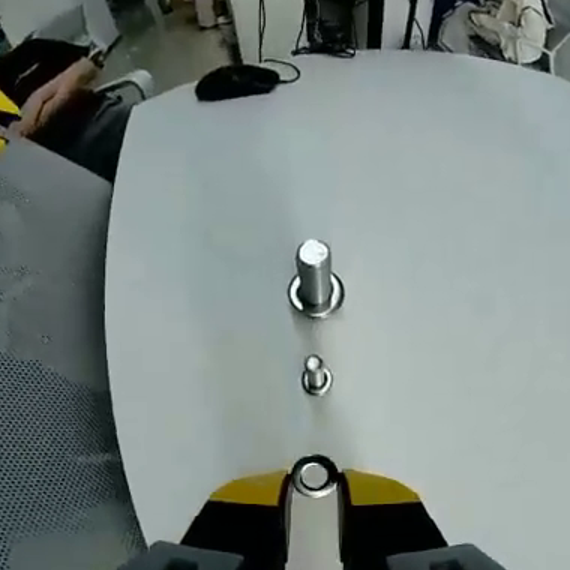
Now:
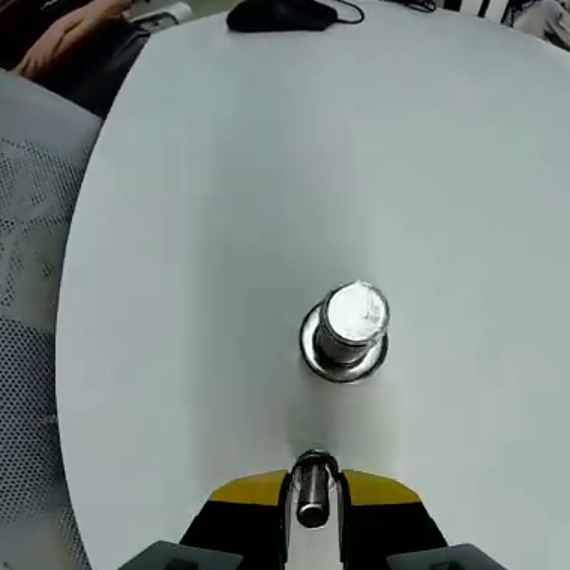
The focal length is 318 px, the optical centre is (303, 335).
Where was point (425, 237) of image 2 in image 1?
[358, 228]
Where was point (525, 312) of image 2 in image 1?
[441, 259]
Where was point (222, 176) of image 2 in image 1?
[218, 214]
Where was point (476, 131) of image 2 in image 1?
[387, 149]
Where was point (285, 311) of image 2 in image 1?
[277, 288]
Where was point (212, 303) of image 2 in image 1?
[227, 293]
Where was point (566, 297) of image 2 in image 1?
[474, 244]
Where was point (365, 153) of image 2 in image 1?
[311, 183]
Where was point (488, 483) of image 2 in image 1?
[446, 377]
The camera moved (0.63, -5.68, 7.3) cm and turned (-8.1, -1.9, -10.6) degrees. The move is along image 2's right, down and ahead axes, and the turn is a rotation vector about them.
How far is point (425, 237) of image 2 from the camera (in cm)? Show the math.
Same point in image 1: (358, 228)
Lens distortion: too large to triangulate
Estimated depth ≈ 15.3 cm
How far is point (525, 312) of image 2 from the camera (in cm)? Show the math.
Same point in image 1: (441, 259)
Lens distortion: too large to triangulate
Estimated depth ≈ 14.3 cm
